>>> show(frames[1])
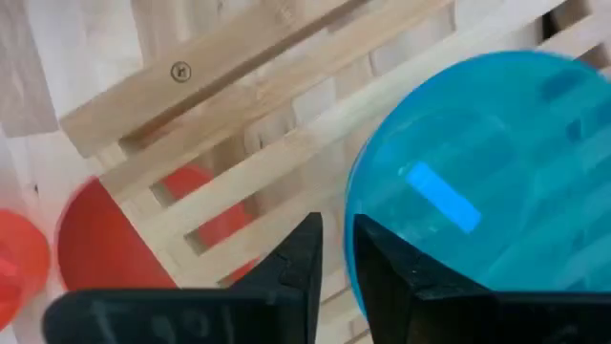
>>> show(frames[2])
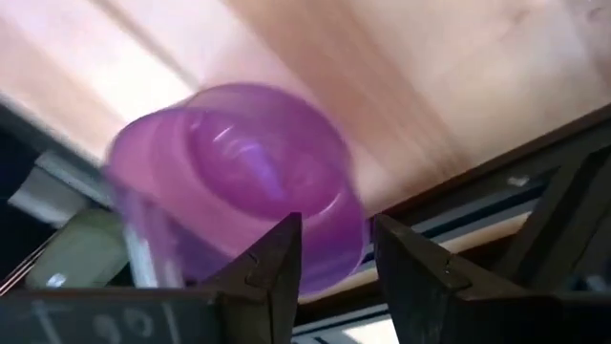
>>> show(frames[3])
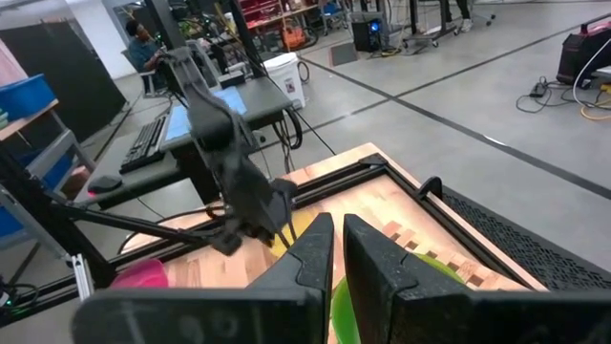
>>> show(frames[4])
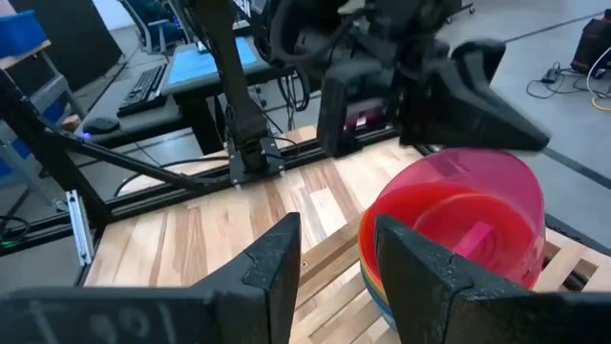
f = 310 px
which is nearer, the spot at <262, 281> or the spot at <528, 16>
spot at <262, 281>
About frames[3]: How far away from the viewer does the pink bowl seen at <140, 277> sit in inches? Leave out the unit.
28.1
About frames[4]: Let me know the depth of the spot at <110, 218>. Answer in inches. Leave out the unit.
28.1
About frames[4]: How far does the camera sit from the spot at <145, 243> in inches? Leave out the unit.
25.3
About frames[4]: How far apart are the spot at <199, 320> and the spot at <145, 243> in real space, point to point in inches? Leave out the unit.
27.6
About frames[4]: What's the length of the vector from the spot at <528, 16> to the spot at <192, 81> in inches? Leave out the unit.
182.1
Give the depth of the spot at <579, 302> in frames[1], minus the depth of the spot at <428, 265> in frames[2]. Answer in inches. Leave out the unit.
-1.3
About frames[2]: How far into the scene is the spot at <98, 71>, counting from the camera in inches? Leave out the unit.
5.6
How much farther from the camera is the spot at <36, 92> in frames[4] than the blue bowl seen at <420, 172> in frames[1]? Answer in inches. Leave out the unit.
92.1
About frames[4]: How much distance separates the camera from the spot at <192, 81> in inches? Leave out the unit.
38.0
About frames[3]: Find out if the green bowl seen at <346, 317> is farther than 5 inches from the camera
yes
